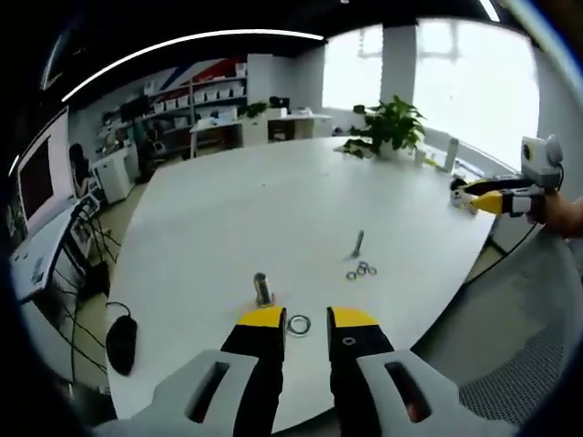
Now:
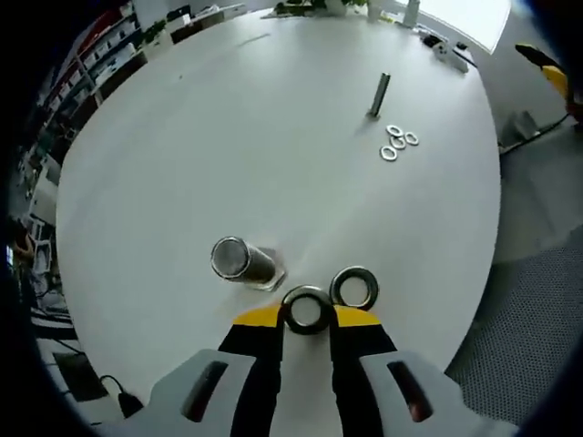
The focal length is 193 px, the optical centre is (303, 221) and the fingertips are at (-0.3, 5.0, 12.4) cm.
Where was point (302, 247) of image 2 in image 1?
[286, 298]
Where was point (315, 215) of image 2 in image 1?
[298, 289]
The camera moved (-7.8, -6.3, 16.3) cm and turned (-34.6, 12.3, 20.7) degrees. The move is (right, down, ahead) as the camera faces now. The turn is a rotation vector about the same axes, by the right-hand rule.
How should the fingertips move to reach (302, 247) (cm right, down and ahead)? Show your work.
In image 1: (286, 298)
Lens distortion: too large to triangulate
Depth ≈ 14.0 cm
Right of the camera = (x - centre x) × depth / focal length = (302 - 303) × 14.0 / 193 = -0.1 cm
Down from the camera = (y - centre y) × depth / focal length = (247 - 221) × 14.0 / 193 = 1.9 cm
From the fingertips = (right, down, depth) - fingertips = (-0.1, 1.9, 14.0) - (-0.3, 5.0, 12.4) = (0.2, -3.1, 1.6) cm
Is that point where the fingertips would close? no
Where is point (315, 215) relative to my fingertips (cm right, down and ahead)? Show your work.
In image 1: (298, 289)
Lens distortion: small
Without the rotation = (298, 289) rotated by (34.6, -12.3, -20.7) degrees = (259, 176)
Shift in x = 259 - 315 = -56 px
Pixels from centre = 259 - 303 = -44 px
Depth = (focal length × move right - pixels from centre × move ahead) / shift = (193 × (-7.8) - (-44) × 16.3) / (-56) = (-1505.4 - (-717.2)) / (-56) = -788.2 / (-56) = 14.1 cm
Right of the camera = (x - centre x) × depth / focal length = (315 - 303) × 14.1 / 193 = 0.9 cm
Down from the camera = (y - centre y) × depth / focal length = (215 - 221) × 14.1 / 193 = -0.4 cm
From the fingertips = (right, down, depth) - fingertips = (0.9, -0.4, 14.1) - (-0.3, 5.0, 12.4) = (1.2, -5.4, 1.7) cm
Is that point where the fingertips would close? no
